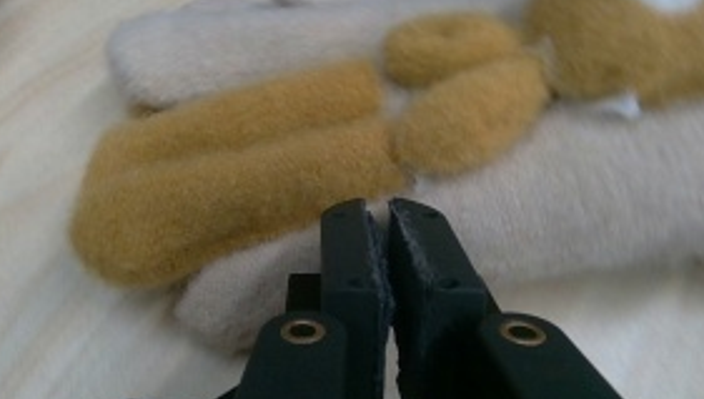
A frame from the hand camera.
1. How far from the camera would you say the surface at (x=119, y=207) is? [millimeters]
91 millimetres.
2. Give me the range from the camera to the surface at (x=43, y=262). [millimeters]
121 millimetres.
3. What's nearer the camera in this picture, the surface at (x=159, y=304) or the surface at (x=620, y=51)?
The surface at (x=620, y=51).
